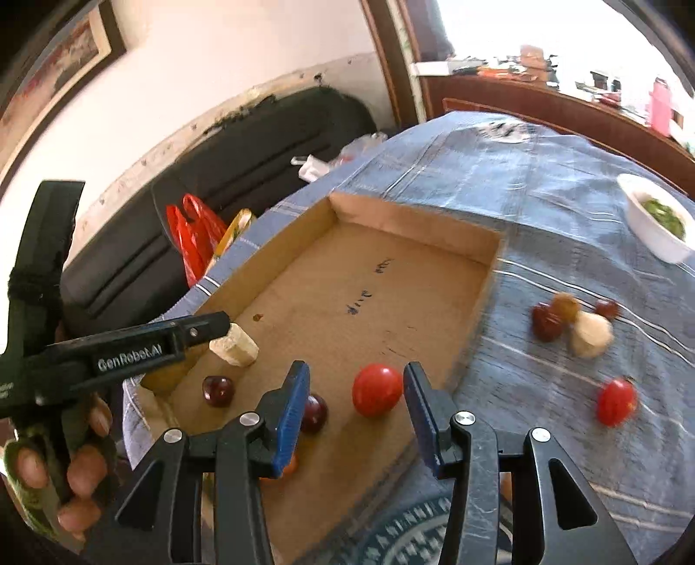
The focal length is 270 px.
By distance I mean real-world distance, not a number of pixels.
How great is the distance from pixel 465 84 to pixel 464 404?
1050mm

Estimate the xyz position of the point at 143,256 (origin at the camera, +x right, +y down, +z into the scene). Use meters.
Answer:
(-0.888, -0.182, 0.859)

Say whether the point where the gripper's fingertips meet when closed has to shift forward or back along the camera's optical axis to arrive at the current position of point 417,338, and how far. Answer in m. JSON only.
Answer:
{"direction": "forward", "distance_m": 0.065}

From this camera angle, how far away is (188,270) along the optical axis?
86.8 cm

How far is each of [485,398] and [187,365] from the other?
0.866 feet

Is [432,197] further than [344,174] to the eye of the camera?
No

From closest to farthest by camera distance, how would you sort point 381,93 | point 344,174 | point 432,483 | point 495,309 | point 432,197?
1. point 432,483
2. point 495,309
3. point 432,197
4. point 344,174
5. point 381,93

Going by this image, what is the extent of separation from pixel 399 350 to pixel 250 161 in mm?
1057

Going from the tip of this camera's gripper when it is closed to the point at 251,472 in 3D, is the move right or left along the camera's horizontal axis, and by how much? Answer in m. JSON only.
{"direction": "left", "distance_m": 0.028}

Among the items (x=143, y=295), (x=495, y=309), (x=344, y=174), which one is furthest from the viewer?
(x=143, y=295)

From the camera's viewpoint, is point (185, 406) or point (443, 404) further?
point (185, 406)

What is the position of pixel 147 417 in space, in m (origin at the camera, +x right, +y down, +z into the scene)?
(-0.173, 0.099, 0.158)

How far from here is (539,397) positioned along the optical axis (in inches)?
5.57

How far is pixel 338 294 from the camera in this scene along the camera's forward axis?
0.241 metres

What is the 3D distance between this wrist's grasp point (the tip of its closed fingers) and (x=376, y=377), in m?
0.028

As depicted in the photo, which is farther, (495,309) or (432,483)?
(495,309)

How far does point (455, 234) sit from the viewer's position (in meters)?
0.224

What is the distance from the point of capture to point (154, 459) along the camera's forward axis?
0.050 meters

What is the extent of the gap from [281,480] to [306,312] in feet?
0.469

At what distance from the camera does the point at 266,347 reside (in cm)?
22.3

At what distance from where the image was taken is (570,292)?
0.180 metres

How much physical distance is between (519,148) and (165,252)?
1.210m

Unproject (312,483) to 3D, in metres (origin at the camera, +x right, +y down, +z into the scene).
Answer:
(-0.028, 0.121, 0.144)

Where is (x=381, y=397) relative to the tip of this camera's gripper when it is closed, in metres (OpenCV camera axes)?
(0.015, 0.021, 0.019)

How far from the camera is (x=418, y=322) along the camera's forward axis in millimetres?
203

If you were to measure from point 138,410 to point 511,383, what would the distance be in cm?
34.0

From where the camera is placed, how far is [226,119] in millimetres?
920
